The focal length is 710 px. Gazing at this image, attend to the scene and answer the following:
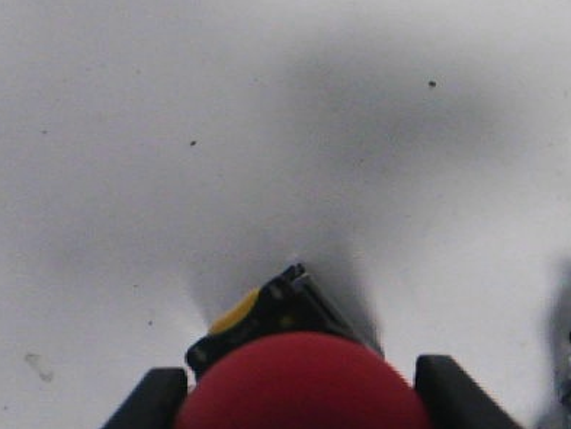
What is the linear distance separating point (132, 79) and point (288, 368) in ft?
0.33

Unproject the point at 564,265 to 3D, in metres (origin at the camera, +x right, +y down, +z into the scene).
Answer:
(0.071, 0.013, 0.180)

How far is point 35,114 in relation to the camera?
175mm

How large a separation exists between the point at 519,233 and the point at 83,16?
0.394ft

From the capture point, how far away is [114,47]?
174 millimetres

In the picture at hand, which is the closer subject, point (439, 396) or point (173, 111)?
point (439, 396)

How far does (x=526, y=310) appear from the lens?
0.591 ft

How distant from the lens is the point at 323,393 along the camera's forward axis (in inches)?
3.76

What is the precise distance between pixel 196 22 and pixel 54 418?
0.10m

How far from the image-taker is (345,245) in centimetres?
17.9

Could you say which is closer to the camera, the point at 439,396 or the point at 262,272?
the point at 439,396

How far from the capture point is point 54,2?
17.3cm

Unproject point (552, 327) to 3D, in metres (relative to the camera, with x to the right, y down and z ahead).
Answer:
(0.067, 0.029, 0.180)

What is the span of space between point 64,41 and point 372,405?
0.399 feet

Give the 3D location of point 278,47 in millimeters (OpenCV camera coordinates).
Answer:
(-2, -41, 175)

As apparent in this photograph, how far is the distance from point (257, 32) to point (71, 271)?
0.07 metres

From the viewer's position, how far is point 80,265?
17.9 cm

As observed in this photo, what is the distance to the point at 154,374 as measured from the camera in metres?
0.11

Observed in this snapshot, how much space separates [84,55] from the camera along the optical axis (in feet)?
0.57
